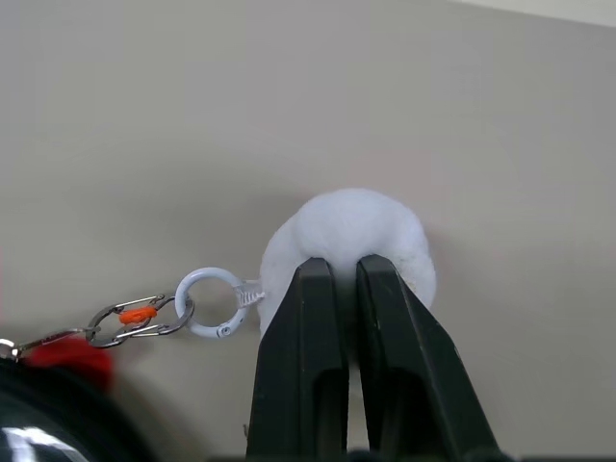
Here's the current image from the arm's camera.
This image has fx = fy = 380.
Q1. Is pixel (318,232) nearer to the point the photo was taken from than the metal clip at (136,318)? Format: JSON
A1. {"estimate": true}

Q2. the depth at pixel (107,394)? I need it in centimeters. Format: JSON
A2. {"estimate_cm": 12.9}

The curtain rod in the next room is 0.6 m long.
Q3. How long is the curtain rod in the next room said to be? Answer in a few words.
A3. 0.6 m long

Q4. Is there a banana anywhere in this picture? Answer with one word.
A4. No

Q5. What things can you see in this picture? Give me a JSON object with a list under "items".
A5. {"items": ["fluffy white object", "pale plastic ring", "metal clip with an orange piece", "blurry red item", "shiny black rounded object", "dark gripper fingers", "plain grey surface"]}

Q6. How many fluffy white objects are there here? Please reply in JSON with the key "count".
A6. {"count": 1}

